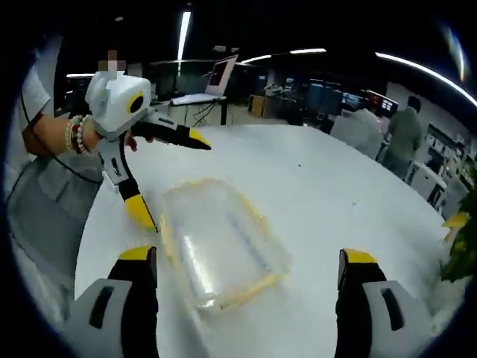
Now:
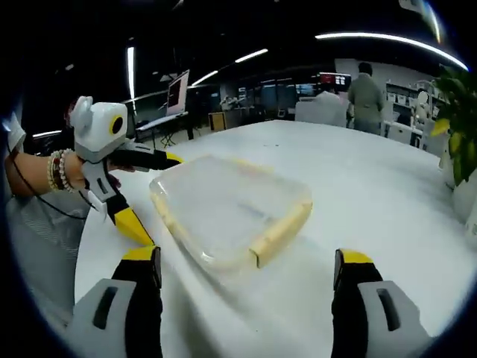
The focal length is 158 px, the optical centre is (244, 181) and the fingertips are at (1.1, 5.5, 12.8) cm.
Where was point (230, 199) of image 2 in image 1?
[232, 229]
